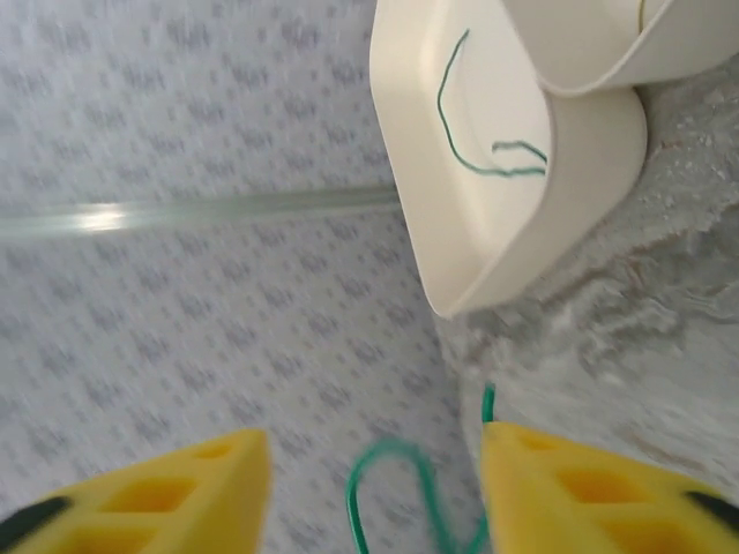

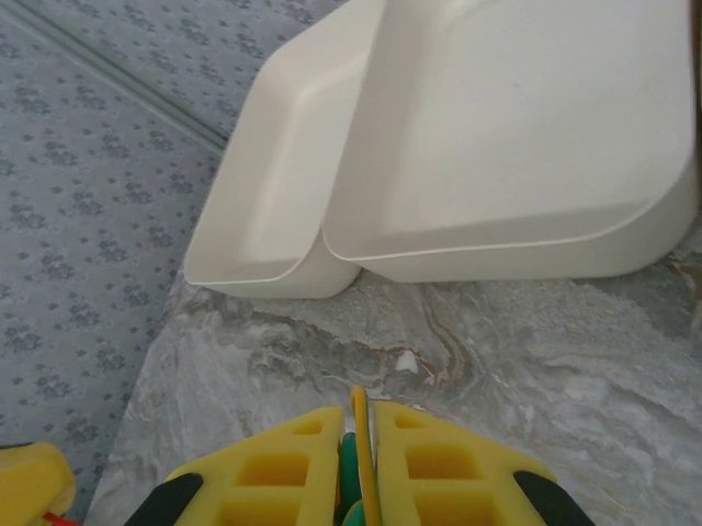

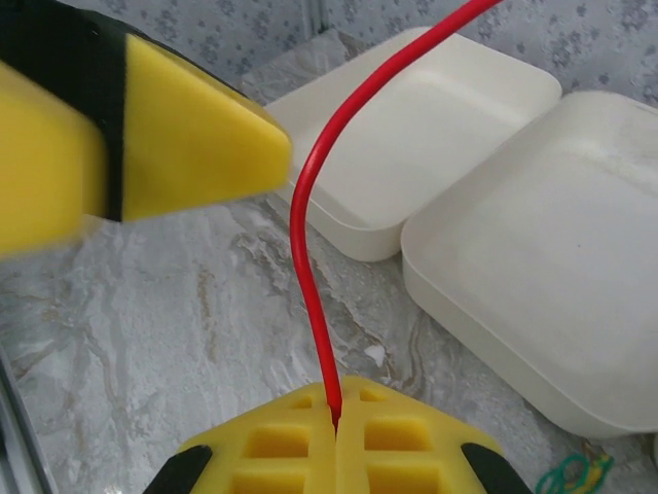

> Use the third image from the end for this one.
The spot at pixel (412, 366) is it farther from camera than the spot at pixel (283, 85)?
Yes.
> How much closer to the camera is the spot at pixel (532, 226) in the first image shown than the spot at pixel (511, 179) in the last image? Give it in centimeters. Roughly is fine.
23
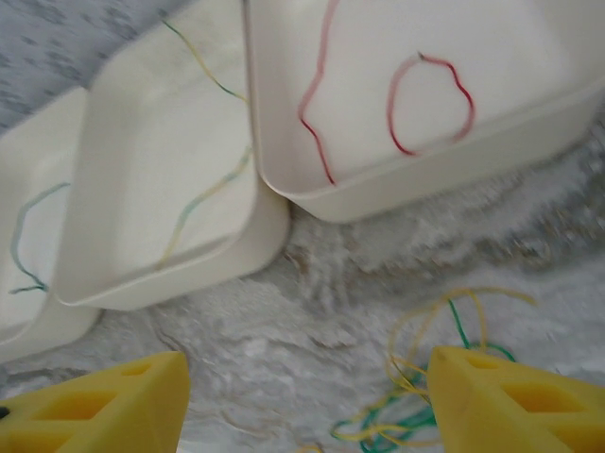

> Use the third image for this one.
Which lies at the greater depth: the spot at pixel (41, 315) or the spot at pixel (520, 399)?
spot at pixel (41, 315)
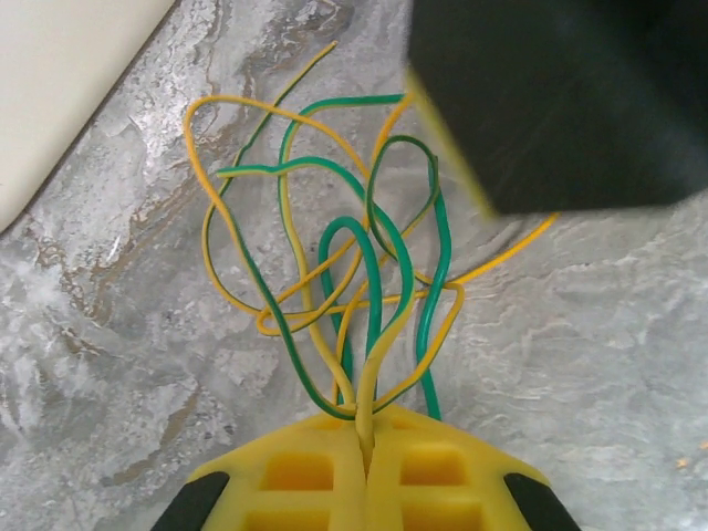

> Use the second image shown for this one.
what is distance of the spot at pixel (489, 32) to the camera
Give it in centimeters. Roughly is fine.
43
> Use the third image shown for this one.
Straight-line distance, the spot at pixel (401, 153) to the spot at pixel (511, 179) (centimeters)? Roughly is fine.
15
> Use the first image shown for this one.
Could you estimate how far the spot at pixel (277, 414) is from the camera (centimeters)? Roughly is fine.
65
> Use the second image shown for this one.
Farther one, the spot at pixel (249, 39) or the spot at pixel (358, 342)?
spot at pixel (249, 39)
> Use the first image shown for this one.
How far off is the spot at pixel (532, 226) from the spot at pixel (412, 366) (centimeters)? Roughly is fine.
48
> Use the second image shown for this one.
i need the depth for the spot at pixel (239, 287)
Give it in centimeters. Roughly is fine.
45
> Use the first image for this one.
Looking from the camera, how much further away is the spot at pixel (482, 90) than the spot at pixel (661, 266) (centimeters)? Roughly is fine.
18
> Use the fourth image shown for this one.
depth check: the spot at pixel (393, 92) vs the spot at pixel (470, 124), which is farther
spot at pixel (393, 92)
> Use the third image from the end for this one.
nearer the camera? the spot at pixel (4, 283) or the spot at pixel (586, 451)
spot at pixel (586, 451)
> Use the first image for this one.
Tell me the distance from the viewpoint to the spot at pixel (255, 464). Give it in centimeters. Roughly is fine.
9
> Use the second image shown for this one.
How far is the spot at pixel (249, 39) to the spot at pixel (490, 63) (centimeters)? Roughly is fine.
39
